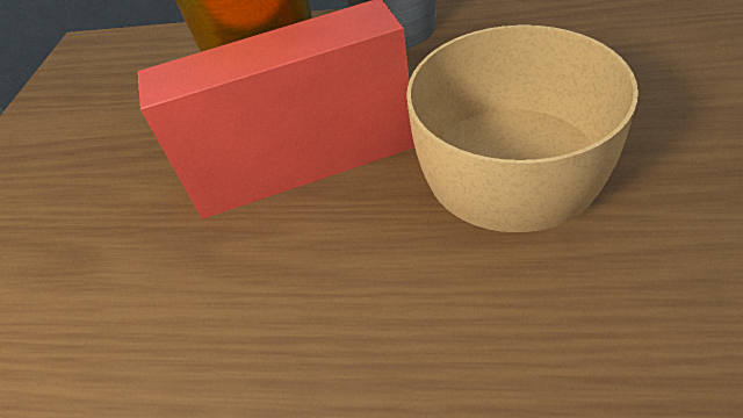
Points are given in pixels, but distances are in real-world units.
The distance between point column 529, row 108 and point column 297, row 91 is 19.5 cm.
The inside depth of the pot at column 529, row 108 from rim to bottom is 7.1 cm.
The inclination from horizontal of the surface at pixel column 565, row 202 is 82°.
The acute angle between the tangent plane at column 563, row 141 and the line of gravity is 90°.
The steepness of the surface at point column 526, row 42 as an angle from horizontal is 89°.
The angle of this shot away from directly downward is 42°.
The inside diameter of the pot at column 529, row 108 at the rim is 14.1 cm.
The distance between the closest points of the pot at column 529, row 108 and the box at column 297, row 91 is 0.4 cm.
